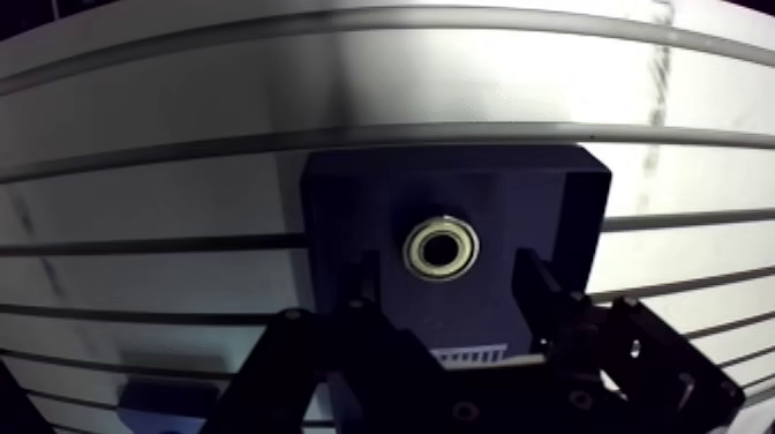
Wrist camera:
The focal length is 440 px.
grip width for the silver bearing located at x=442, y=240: 1.3 inches
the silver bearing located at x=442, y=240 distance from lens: 7.7 inches
